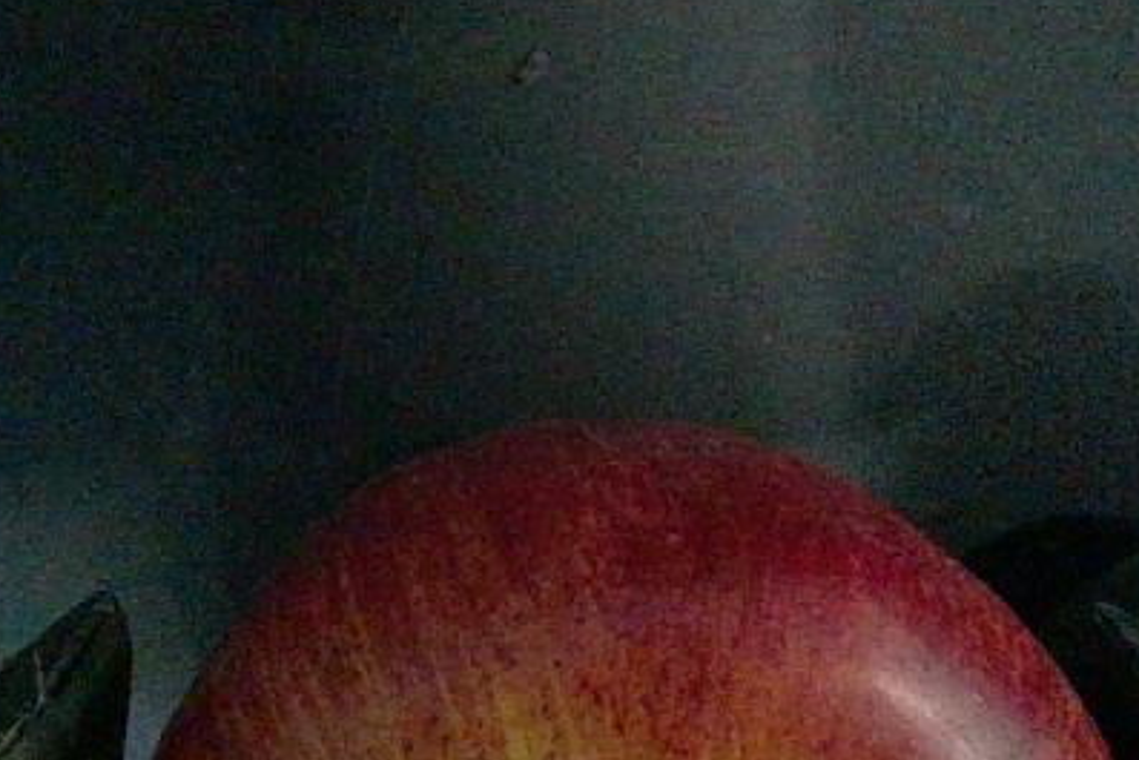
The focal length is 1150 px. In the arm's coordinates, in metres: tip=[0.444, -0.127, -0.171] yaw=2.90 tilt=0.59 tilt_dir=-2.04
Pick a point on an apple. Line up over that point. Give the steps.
Apple: pixel (615, 747)
Where the gripper would land: (595, 642)
Gap right in the image ≈ -0.006 m
Gap up in the image ≈ -0.001 m
Image right, in the arm's axes = (cos(yaw), sin(yaw)) = (cos(2.90), sin(2.90)) = (-0.971, 0.239)
Image up, in the arm's axes = (-sin(yaw), cos(yaw)) = (-0.239, -0.971)
Move = gap right · image right + gap up · image up = -0.006 · (-0.971, 0.239) + (-0.001) · (-0.239, -0.971) = (0.006, 0.000) m
New position = tip + move = (0.444, -0.127) + (0.006, 0.000) = (0.450, -0.127) m
Length of the move = √(0.006² + 0.000²) = 0.006 m
Lined up before moving (within 0.02 m)? 0.006 < 0.02, so yes
